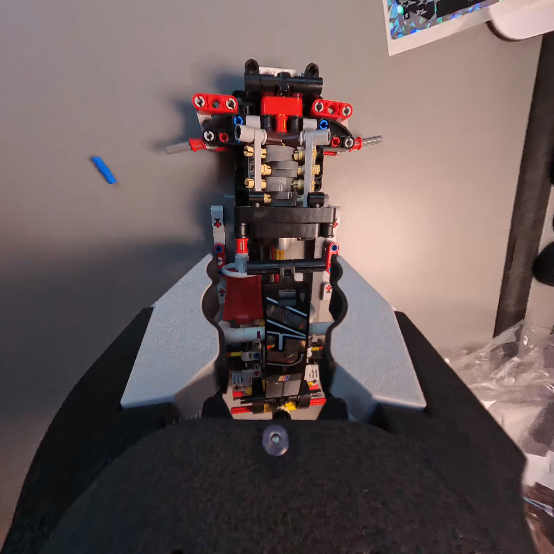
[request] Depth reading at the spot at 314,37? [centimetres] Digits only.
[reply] 14
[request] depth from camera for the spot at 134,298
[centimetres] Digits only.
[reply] 18
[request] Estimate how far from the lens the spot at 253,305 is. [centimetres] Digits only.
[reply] 13
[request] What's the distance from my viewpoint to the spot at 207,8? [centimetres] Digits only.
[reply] 13
